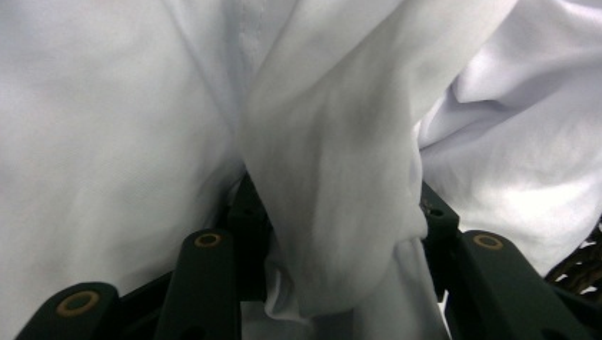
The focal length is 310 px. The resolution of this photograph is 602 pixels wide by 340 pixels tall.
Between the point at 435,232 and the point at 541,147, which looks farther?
the point at 541,147

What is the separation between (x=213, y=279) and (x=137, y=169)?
5.3cm

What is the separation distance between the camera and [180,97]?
4.27 inches

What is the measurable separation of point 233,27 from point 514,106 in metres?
0.105

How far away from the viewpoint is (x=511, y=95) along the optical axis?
0.109 meters

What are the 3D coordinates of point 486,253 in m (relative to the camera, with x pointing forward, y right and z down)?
(0.066, 0.040, 0.018)

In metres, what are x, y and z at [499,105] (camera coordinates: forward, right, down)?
(0.105, 0.068, -0.022)

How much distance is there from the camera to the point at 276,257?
0.082 meters

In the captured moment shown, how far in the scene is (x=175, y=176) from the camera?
9.9 cm

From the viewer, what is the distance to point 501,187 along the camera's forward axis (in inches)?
3.85

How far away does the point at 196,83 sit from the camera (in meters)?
0.121

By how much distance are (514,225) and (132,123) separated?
0.126 metres

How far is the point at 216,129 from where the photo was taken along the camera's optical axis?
106 mm

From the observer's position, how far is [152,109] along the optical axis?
9.6 cm

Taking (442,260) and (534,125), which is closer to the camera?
(442,260)

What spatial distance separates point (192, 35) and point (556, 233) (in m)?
0.146

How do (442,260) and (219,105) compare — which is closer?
(442,260)
